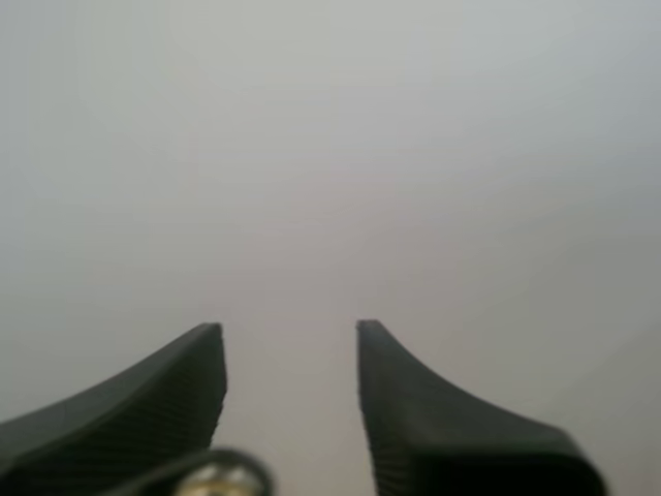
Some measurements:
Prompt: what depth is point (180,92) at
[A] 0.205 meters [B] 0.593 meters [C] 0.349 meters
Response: [C] 0.349 meters

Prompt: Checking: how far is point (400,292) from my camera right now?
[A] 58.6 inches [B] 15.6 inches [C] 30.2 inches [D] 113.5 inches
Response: [B] 15.6 inches

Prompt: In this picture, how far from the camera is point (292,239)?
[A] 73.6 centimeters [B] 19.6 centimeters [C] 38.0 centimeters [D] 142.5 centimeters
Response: [C] 38.0 centimeters

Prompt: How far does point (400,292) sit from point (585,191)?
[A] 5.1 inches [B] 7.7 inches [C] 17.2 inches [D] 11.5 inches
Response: [B] 7.7 inches

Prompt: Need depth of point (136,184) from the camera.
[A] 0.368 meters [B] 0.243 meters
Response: [A] 0.368 meters

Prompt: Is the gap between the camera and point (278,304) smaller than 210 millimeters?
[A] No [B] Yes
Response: [A] No

